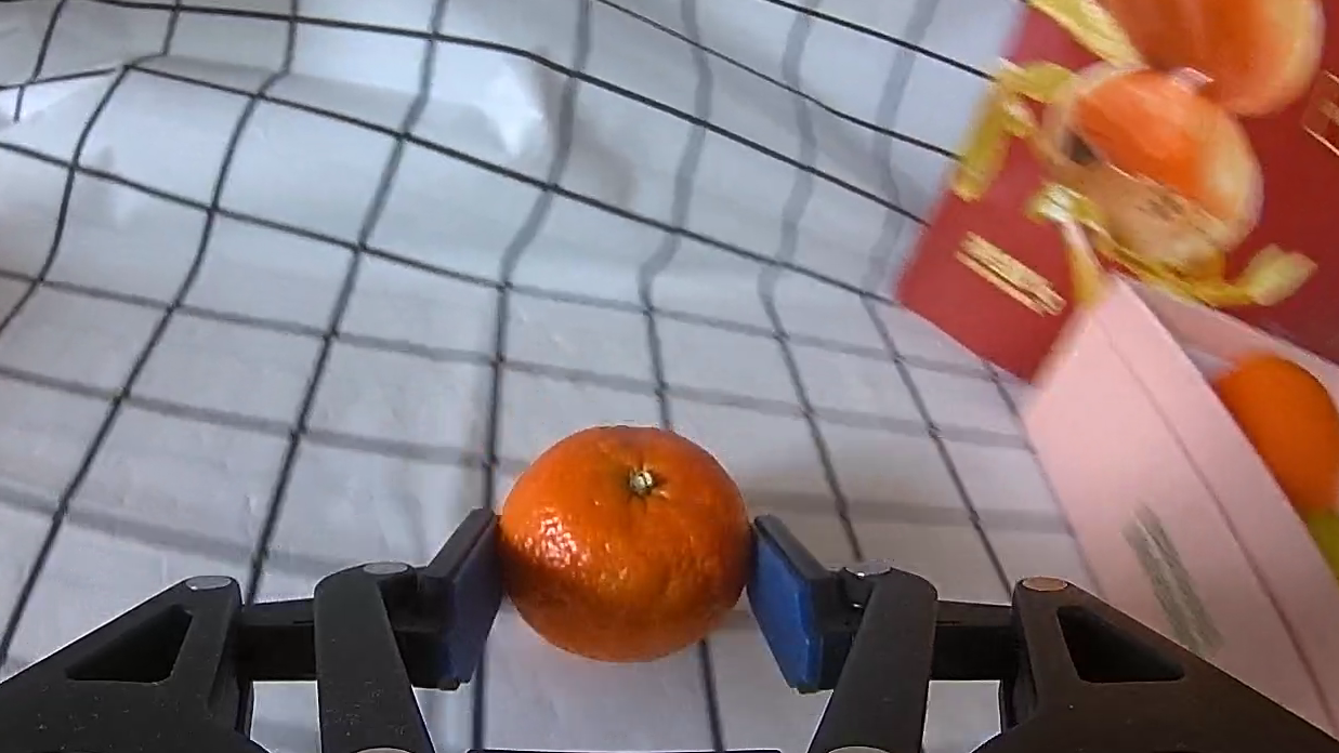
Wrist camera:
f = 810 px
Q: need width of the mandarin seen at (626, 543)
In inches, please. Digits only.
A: 1.7
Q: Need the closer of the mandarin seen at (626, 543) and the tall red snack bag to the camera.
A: mandarin
